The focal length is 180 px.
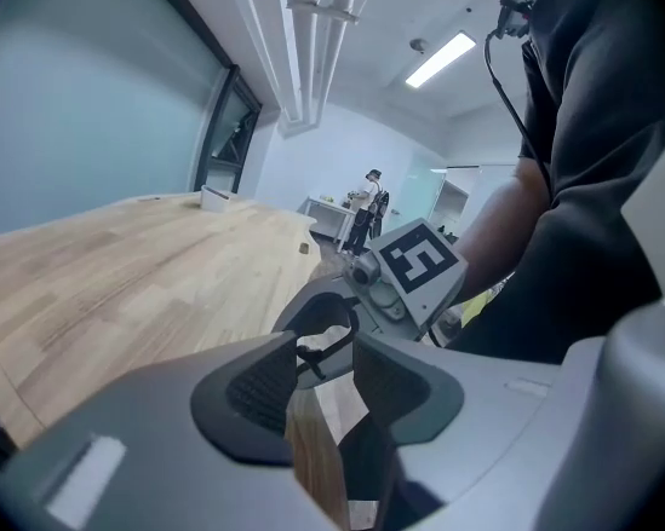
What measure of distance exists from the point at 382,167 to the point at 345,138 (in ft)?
3.131

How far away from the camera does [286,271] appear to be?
467 millimetres

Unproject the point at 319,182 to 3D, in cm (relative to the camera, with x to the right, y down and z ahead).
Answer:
(-25.4, -163.2, 331.9)

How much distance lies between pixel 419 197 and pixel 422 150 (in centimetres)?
106.6

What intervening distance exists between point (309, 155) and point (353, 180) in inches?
39.45

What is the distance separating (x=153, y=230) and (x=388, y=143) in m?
4.100

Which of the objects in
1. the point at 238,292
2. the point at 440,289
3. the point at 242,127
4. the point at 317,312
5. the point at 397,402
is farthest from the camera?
the point at 242,127

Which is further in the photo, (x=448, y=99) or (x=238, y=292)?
(x=448, y=99)

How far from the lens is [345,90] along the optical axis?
8.778 ft

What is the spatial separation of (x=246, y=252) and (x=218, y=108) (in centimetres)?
170.9

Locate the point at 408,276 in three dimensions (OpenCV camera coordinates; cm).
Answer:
(6.4, 1.0, 14.8)

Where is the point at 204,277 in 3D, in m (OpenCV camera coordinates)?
(-0.252, 0.029, 0.314)

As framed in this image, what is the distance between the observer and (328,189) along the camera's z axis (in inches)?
134.06

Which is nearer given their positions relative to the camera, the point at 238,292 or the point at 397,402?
the point at 397,402

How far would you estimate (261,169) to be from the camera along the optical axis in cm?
240.6

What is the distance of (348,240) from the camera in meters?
3.695

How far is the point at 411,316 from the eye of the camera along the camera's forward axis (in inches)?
6.24

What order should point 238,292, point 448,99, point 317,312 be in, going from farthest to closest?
point 448,99, point 238,292, point 317,312

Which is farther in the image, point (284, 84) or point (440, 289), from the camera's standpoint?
point (284, 84)

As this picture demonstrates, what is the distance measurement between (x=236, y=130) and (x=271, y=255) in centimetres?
251.1

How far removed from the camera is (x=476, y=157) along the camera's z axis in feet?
8.911

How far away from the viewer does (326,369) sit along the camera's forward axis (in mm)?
149

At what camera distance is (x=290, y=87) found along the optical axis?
1.610m
